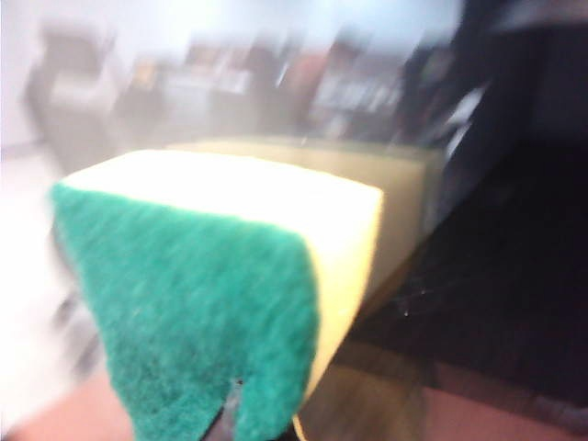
Q: Please give distance of the spot at x=539, y=387 from the spot at x=480, y=363. [metres] Digits only.
A: 0.089
Q: Please give distance of the spot at x=470, y=378 from the spot at x=465, y=426. [metres] Digits only.
A: 0.101
Q: Please give distance of the spot at x=430, y=368 from the spot at x=489, y=363. [metres] Digits only.
A: 0.106
Q: The spot at x=499, y=335 or the spot at x=539, y=387, which one's closer?
A: spot at x=539, y=387
Q: How far does the spot at x=465, y=426 lie from the point of view of this shot? [metres] Digits only.
A: 0.588
